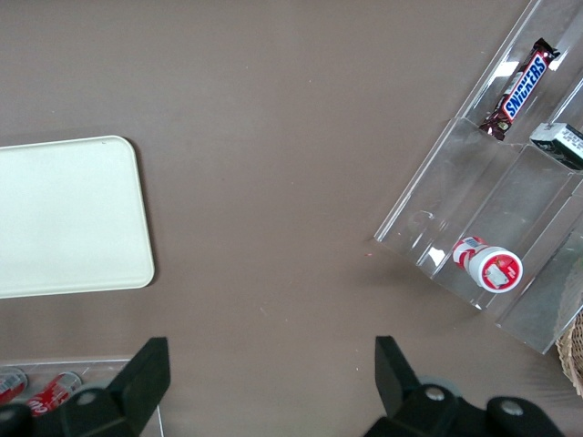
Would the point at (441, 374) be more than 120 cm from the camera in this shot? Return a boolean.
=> false
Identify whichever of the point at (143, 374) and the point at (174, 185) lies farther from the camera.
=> the point at (174, 185)
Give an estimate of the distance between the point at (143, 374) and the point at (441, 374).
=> about 63.7 cm
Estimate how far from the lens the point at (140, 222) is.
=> about 61.4 cm
